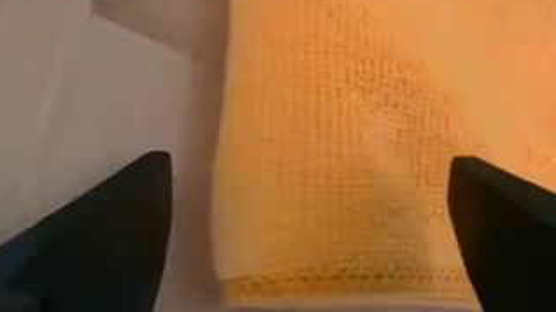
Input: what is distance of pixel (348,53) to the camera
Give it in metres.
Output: 0.127 m.
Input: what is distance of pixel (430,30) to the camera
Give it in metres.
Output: 0.150 m.
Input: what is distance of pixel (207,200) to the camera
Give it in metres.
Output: 0.112 m.
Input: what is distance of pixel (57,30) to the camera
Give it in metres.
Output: 0.096 m.
